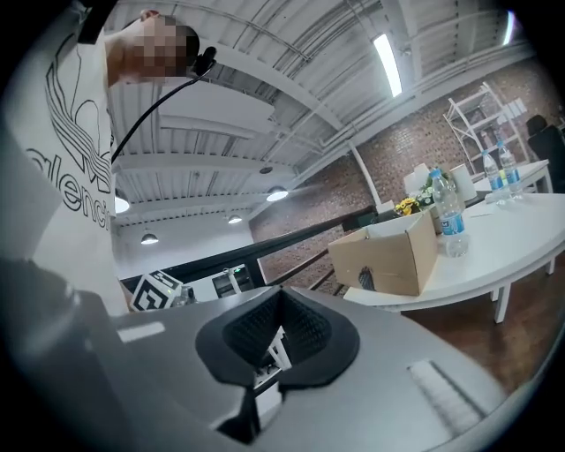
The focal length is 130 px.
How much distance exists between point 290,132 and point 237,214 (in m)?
3.701

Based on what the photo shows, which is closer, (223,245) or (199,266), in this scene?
(199,266)

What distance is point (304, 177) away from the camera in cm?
393.0

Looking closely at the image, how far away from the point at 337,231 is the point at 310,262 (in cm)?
282.6

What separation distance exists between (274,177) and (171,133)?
9.255 ft

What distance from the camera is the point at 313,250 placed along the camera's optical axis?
400.5 cm

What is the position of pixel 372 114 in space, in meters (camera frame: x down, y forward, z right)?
(-2.395, 2.090, 1.929)

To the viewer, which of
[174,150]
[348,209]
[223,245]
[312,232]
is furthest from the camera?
[223,245]

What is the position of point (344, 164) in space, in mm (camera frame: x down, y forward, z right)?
(-1557, 3144, 1600)

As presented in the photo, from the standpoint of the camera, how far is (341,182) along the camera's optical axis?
3.272 meters

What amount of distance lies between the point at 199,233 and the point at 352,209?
15.691ft

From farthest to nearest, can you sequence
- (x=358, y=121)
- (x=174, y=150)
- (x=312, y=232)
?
1. (x=358, y=121)
2. (x=174, y=150)
3. (x=312, y=232)

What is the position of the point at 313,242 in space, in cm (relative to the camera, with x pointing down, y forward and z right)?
(55.9, 398.9, 92.4)

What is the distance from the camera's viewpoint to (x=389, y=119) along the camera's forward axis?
6.745 ft

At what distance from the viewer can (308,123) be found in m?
2.349

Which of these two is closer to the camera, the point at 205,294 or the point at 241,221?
the point at 205,294

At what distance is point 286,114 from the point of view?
79.12 inches

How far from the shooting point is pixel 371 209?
102.9 cm

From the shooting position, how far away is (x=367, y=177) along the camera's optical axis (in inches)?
105.95

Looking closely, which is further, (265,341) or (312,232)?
(312,232)

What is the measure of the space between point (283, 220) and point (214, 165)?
2.989 meters

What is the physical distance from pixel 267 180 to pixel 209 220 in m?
2.535

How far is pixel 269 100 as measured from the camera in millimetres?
1632
